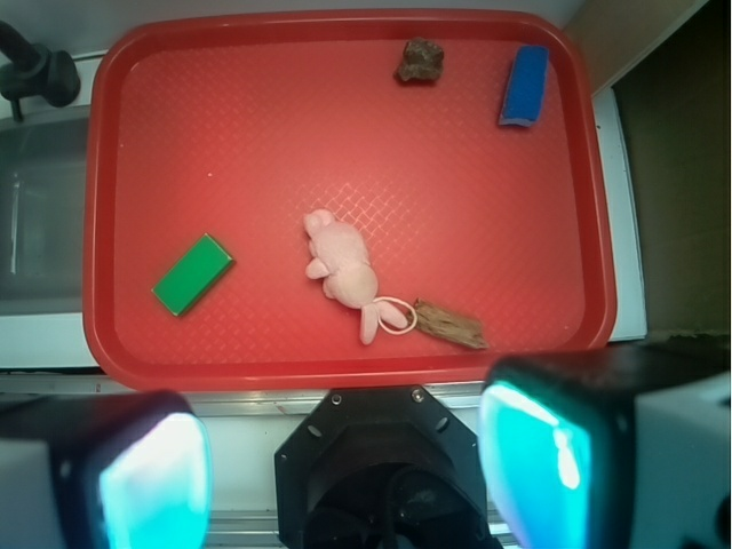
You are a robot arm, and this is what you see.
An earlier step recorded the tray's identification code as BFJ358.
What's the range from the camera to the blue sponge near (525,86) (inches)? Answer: about 11.6 inches
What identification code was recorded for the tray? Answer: The identification code recorded for the tray was BFJ358.
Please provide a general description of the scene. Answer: A red tray with a raised rim holds several small objects, including a pink plush toy, a green block, a blue block-like item, a brown rock-like lump and a piece of wood or bark. Two dark gripper fingers with glowing cyan faces appear at the bottom of the view. Pale surfaces and a dark fixture surround the tray.
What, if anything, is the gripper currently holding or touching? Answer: The gripper does not appear to be holding or touching any object.
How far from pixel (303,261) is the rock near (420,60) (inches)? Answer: about 7.4 inches
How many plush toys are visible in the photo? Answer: One plush toy.
